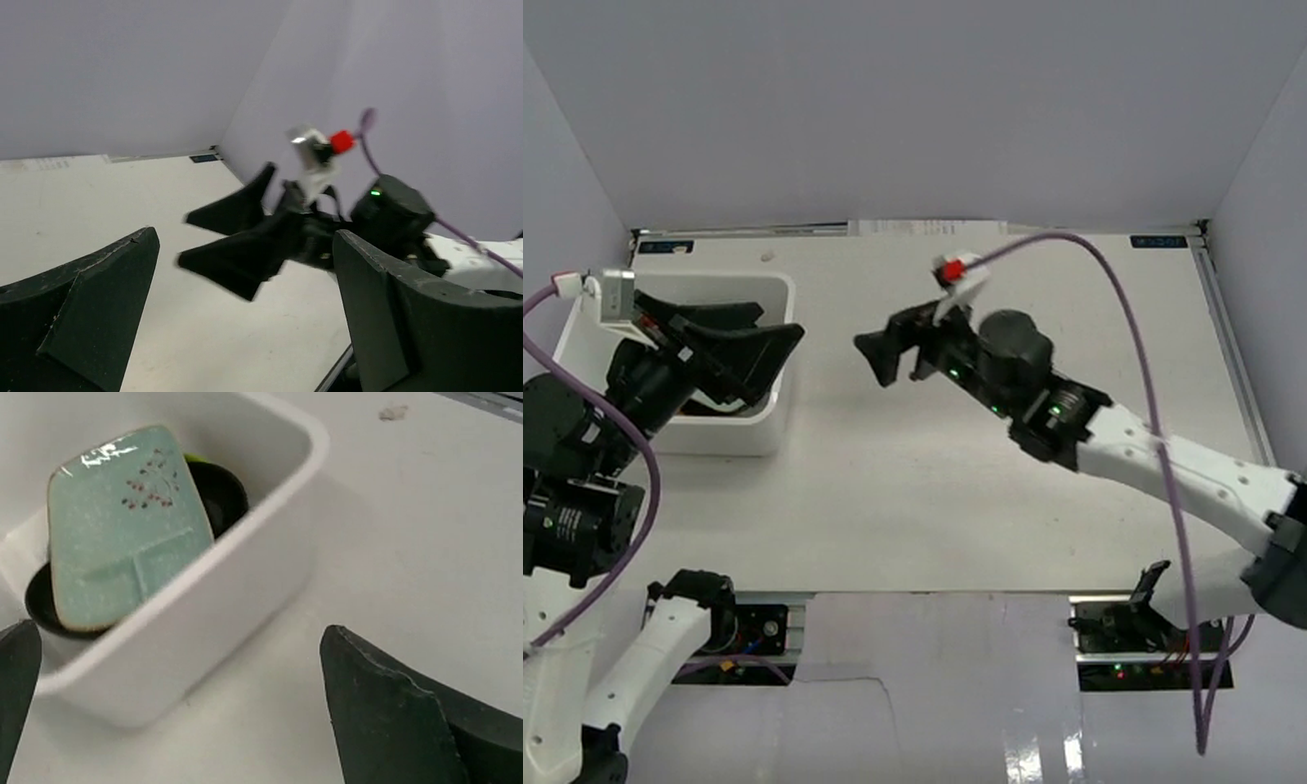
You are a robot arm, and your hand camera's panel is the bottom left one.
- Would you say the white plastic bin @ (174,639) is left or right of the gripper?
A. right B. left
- B. left
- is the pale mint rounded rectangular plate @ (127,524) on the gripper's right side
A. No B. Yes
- A. No
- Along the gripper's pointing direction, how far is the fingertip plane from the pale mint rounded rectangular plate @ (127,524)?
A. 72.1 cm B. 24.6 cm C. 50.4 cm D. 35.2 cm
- B. 24.6 cm
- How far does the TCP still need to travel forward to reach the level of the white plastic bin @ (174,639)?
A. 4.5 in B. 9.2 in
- A. 4.5 in
